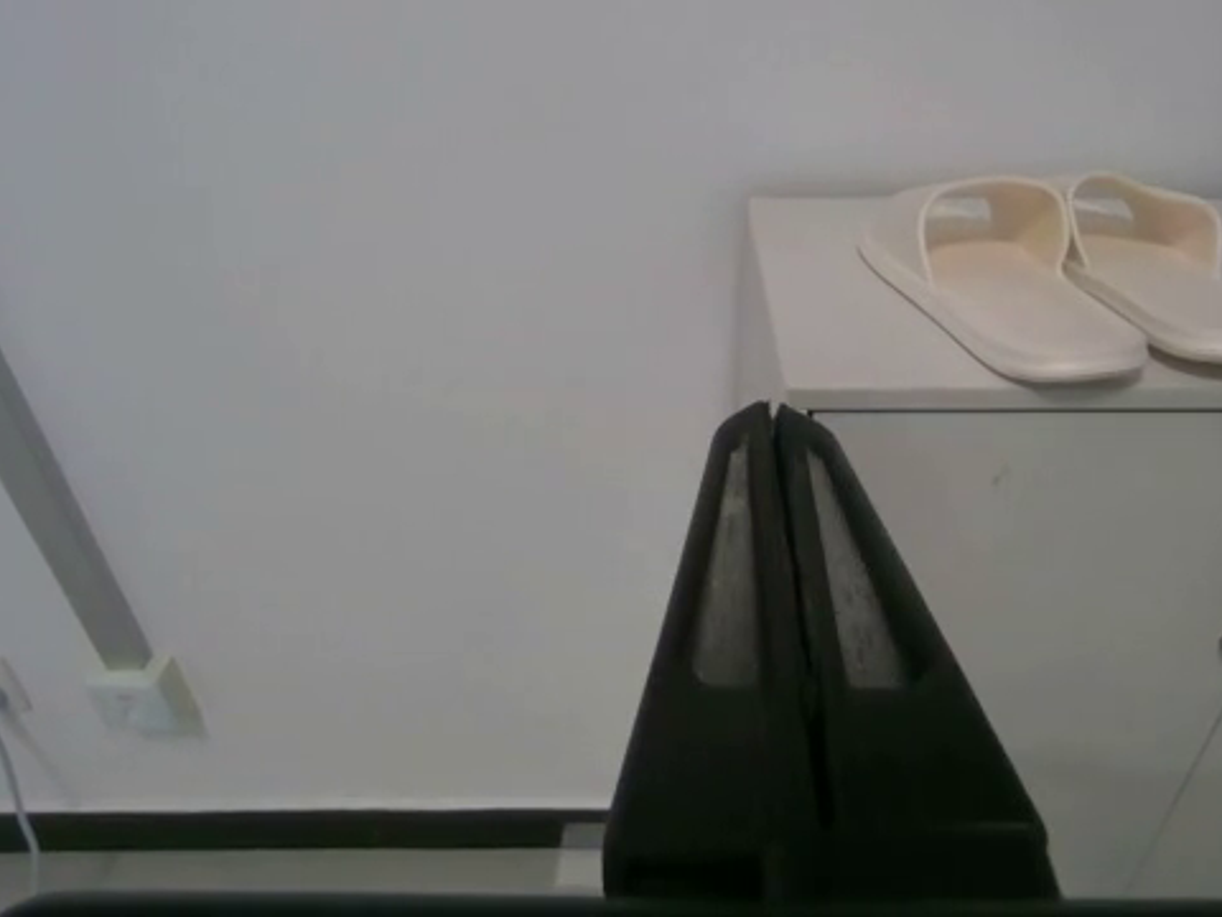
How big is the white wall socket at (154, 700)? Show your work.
Physical size ~ 6.0 cm
Opposite edges: (104, 716), (186, 691)
Size in the image = sqrt((186 - 104)**2 + (716 - 691)**2) = 86 px
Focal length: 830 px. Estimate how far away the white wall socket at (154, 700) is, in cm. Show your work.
Distance from the camera = focal length * physical size / size in the image = 830 * 6.0 / 86 = 57.9 cm
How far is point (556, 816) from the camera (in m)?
0.678
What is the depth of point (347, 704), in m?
0.609
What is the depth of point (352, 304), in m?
0.448
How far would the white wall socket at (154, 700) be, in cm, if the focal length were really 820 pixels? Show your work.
Distance from the camera = focal length * physical size / size in the image = 820 * 6.0 / 86 = 57.2 cm
